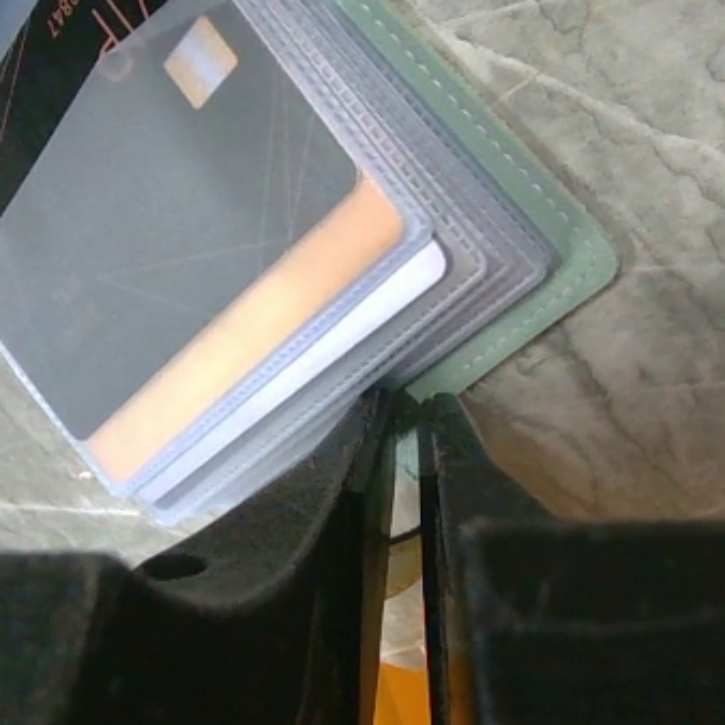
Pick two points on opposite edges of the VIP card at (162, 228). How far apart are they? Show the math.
Actual size ≈ 6.6 cm
Endpoints: (16, 40), (272, 370)
Apparent size = √((272 − 16)² + (370 − 40)²) = 418 px
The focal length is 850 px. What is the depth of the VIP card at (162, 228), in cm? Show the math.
Depth = focal length × actual size ÷ apparent size = 850 × 6.6 ÷ 418 = 13.4 cm
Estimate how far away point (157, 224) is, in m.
0.134
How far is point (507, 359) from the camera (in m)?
0.146
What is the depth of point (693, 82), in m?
0.115
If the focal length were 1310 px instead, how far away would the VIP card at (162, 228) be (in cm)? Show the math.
Depth = focal length × actual size ÷ apparent size = 1310 × 6.6 ÷ 418 = 20.7 cm
